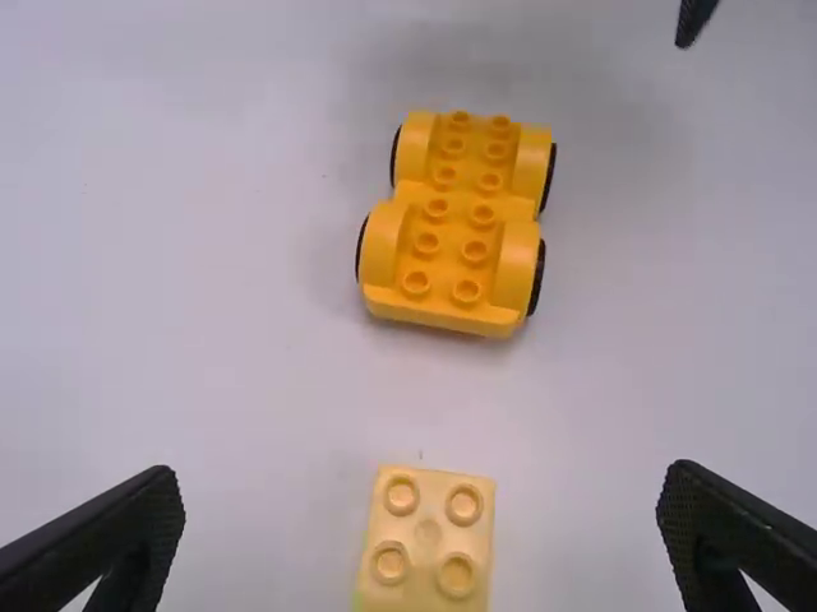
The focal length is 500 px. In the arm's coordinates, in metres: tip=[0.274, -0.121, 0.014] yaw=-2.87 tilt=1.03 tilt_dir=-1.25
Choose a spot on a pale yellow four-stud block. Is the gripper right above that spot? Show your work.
Pale yellow four-stud block: at (427, 542)
Where the gripper would land: (433, 524)
Gap right in the image ≈ -0.002 m
Gap up in the image ≈ -0.005 m
Image right, in the arm's axes = (cos(yaw), sin(yaw)) = (cos(-2.87), sin(-2.87)) = (-0.963, -0.268)
Image up, in the arm's axes = (-sin(yaw), cos(yaw)) = (0.268, -0.963)
Move = gap right × image right + gap up × image up = -0.002 × (-0.963, -0.268) + (-0.005) × (0.268, -0.963) = (0.001, 0.005) m
Target = tip + move = (0.274, -0.121) + (0.001, 0.005) = (0.275, -0.116) m
Length of the move = √(0.001² + 0.005²) = 0.005 m
Lined up (within 0.02 m)? 0.005 < 0.02, so yes
